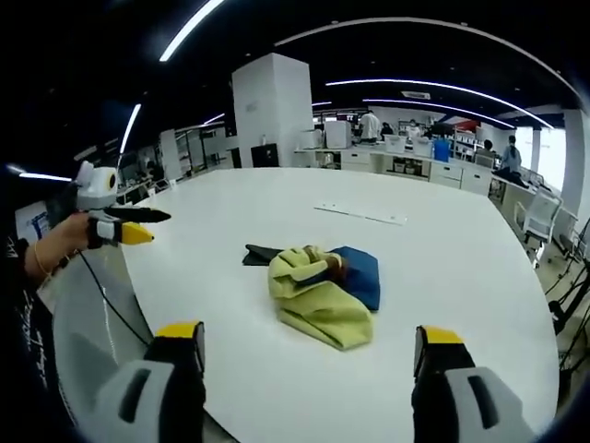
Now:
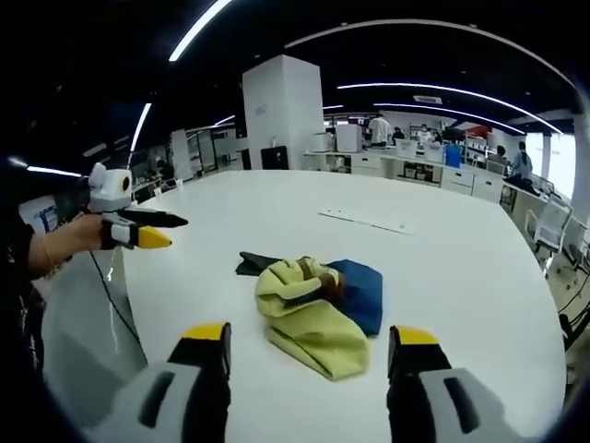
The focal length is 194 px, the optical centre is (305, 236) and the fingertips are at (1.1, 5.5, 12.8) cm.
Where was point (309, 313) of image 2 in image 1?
[316, 293]
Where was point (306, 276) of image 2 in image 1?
[312, 260]
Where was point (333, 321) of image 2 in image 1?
[338, 299]
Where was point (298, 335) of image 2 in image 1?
[307, 313]
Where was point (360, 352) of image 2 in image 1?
[365, 324]
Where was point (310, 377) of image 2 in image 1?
[321, 349]
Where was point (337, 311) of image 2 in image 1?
[341, 290]
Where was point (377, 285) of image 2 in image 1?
[374, 268]
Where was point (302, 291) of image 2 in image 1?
[311, 272]
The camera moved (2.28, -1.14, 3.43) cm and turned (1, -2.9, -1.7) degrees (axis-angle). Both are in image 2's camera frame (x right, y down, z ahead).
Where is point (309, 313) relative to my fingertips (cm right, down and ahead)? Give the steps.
Match in image 1: (316, 293)
Lens distortion: too large to triangulate
Depth ≈ 23.2 cm
Right of the camera ≈ 0.4 cm
Down from the camera ≈ 9.8 cm
From the fingertips = (right, down, depth) − fingertips = (0.4, 9.8, 23.2) − (1.1, 5.5, 12.8) = (-0.7, 4.3, 10.4) cm
Between the fingers? no
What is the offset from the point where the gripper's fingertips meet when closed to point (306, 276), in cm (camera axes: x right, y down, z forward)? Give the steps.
Match in image 1: (312, 260)
Lens distortion: small
Without the rotation = (312, 260) rotated by (-1, 2.9, 1.7) degrees = (321, 264)
Disparity in x = 321 − 306 = 15 px
Pixels from centre = 321 − 305 = 16 px
Depth = (focal length × move right − pixels from centre × move ahead) / disparity = (194 × 2.28 − 16 × 3.43) / 15 = (442.32 − 54.88) / 15 = 387.44 / 15 = 25.8 cm
Right of the camera = (x − centre x) × depth / focal length = (306 − 305) × 25.8 / 194 = 0.1 cm
Down from the camera = (y − centre y) × depth / focal length = (276 − 236) × 25.8 / 194 = 5.3 cm
From the fingertips = (right, down, depth) − fingertips = (0.1, 5.3, 25.8) − (1.1, 5.5, 12.8) = (-1.0, -0.2, 13.0) cm
Between the fingers? no
